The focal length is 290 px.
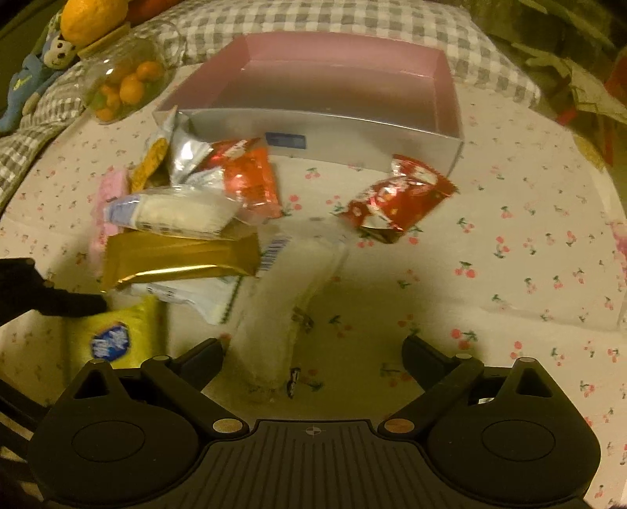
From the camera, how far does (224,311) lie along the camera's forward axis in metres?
0.163

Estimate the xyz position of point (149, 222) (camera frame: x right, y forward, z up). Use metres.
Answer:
(-0.101, 0.158, 0.029)

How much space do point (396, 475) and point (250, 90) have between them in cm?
34.8

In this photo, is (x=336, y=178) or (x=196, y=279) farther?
(x=336, y=178)

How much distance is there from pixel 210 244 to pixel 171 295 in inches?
1.52

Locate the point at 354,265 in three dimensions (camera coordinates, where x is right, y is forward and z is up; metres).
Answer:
(0.025, 0.177, 0.003)

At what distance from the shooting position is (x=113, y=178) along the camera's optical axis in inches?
7.51

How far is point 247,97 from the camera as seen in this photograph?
272 mm

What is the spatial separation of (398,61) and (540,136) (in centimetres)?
19.3

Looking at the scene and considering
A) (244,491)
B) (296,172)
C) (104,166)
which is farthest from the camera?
(104,166)

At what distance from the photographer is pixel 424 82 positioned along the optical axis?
0.276 meters

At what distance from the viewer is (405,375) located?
5.75 inches

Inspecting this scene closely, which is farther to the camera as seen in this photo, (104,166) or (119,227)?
(104,166)

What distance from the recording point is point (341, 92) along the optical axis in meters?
0.265

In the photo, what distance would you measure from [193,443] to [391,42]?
0.387 m

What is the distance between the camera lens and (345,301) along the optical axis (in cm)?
16.7

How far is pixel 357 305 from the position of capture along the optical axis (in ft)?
0.543

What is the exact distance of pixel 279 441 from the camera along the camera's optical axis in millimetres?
52

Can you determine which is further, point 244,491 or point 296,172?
point 296,172

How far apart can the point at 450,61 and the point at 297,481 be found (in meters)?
0.416

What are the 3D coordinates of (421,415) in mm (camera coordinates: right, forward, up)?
(25, 60, -34)

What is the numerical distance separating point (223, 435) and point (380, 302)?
5.01 inches

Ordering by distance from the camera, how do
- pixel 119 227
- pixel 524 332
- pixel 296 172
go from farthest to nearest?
1. pixel 296 172
2. pixel 119 227
3. pixel 524 332
